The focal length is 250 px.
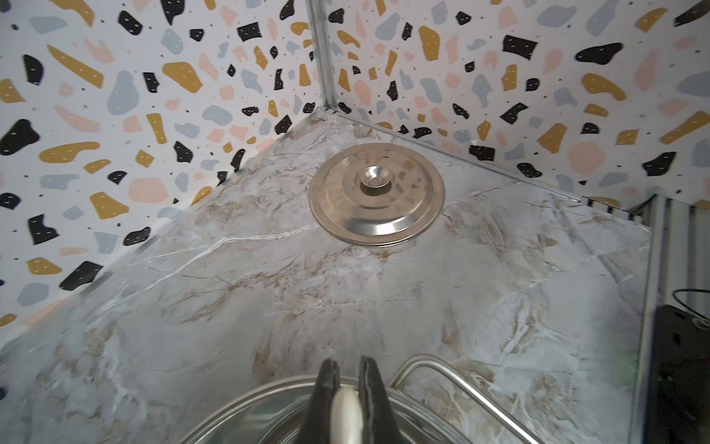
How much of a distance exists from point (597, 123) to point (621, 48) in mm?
102

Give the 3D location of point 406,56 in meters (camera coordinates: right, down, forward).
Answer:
(0.116, -0.342, 0.520)

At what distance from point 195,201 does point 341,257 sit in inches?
14.09

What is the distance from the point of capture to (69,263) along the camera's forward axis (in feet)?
1.351

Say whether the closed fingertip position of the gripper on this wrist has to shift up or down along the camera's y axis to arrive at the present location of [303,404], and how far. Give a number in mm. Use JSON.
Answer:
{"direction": "down", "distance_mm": 70}

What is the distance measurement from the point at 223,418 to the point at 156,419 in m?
0.238

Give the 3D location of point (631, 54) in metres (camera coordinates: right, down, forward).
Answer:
(0.393, -0.231, 0.348)

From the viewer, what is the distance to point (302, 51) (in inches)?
23.19

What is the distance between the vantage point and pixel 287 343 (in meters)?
0.342

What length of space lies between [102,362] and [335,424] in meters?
0.459

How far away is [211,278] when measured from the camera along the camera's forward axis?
1.342 ft

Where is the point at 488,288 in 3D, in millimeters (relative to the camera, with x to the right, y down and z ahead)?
(201, 78, 363)

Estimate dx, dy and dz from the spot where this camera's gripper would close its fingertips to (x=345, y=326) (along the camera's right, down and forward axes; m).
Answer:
(-0.008, 0.075, 0.254)

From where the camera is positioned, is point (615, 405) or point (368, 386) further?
point (615, 405)

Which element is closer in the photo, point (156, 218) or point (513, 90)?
point (513, 90)

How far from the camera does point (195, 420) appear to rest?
0.301 meters

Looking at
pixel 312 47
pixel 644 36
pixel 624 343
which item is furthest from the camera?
pixel 312 47

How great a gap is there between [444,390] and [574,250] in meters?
0.291

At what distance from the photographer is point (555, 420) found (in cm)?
27.5

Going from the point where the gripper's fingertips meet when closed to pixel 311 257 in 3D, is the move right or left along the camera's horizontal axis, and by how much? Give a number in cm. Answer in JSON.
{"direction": "left", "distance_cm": 6.6}

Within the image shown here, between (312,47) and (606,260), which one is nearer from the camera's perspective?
(606,260)

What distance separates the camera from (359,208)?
1.475 ft

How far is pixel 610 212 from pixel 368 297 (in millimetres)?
452

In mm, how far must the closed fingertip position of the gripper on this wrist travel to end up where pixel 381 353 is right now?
255

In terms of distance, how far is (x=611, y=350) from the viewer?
30.7cm

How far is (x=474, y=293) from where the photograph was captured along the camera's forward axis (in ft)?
1.182

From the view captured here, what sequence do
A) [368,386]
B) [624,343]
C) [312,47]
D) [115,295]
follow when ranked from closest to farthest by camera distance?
[368,386] → [624,343] → [115,295] → [312,47]
